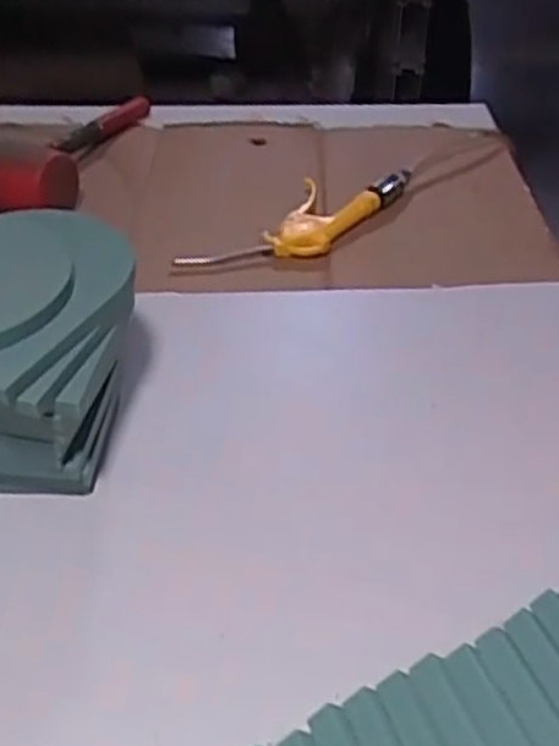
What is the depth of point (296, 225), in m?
0.850
